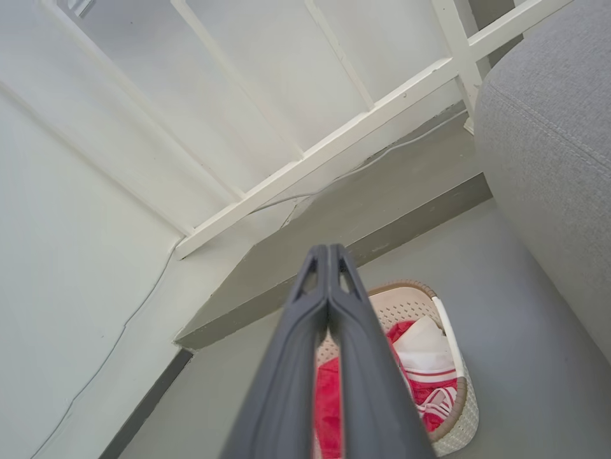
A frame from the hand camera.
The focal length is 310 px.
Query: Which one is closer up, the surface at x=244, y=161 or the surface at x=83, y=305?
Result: the surface at x=83, y=305
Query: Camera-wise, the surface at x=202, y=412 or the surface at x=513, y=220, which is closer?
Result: the surface at x=513, y=220
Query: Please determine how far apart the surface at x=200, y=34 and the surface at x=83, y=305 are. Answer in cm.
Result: 69.1 cm
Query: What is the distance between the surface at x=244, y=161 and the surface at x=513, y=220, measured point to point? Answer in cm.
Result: 80.7 cm
